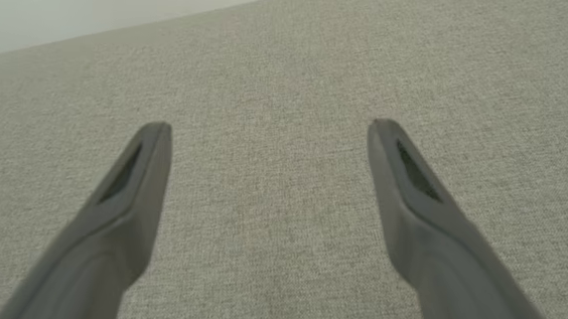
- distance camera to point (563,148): 23 centimetres
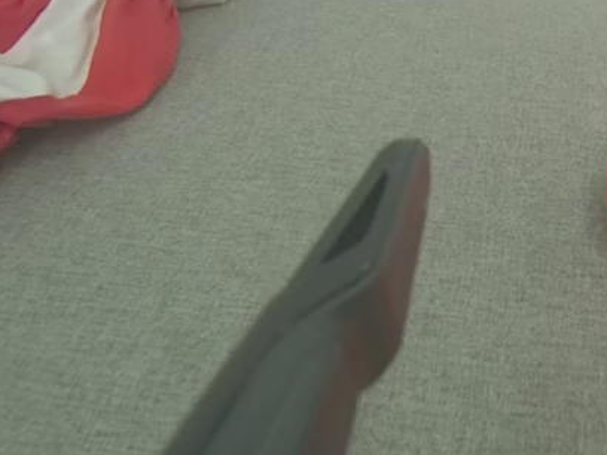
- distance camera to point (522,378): 20 centimetres
